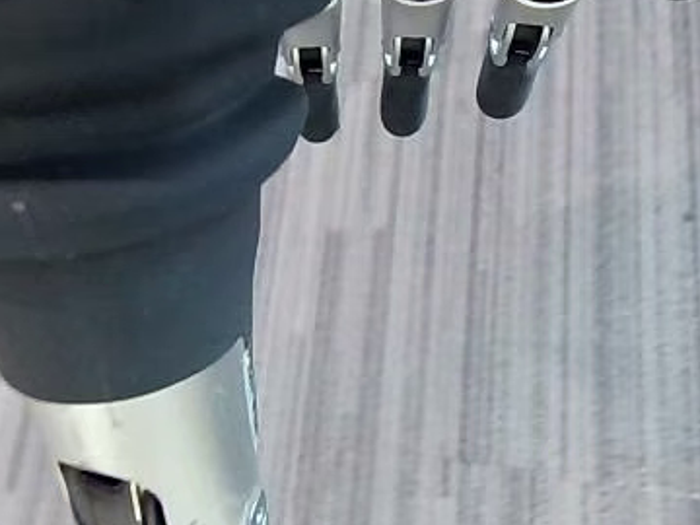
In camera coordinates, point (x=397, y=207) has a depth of 29.2 inches.
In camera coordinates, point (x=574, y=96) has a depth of 26.3 inches.
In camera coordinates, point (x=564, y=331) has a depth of 23.7 inches.
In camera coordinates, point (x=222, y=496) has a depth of 2.6 inches.
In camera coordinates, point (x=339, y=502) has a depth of 26.5 inches.
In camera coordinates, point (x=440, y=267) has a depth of 27.2 inches.
